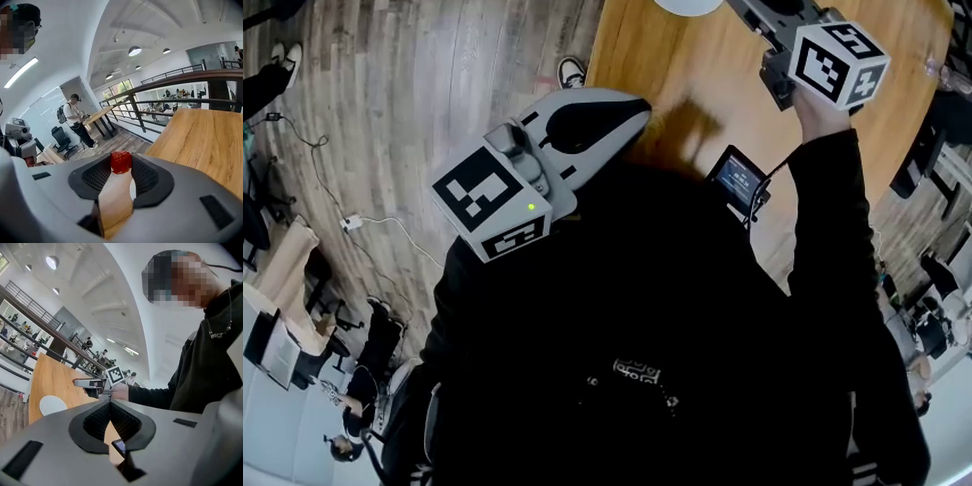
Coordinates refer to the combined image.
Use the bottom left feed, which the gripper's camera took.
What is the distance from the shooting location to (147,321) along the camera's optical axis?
4.069 ft

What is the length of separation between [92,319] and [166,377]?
615.3cm

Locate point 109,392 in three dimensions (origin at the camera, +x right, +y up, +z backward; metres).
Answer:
(-0.042, -0.105, -0.256)

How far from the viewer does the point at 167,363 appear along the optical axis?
3385 millimetres

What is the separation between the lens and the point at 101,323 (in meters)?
4.65

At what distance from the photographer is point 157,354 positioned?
248.9cm

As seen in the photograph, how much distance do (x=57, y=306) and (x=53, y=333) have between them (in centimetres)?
507.4

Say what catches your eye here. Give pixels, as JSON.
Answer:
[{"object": "plate", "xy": [53, 405]}]

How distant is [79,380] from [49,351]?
68.5cm

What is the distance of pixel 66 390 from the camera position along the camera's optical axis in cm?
43.1

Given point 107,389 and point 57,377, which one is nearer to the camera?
point 107,389

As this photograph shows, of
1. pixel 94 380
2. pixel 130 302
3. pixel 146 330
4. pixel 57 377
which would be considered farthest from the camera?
pixel 146 330

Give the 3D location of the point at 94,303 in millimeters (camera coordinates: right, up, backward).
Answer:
(-1425, 3481, -3160)

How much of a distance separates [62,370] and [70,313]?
5.20 m

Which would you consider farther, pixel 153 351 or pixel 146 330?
pixel 153 351

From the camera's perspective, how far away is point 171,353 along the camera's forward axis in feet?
9.05

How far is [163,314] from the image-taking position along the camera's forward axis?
4.959 feet

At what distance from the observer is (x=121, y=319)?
3.11 metres
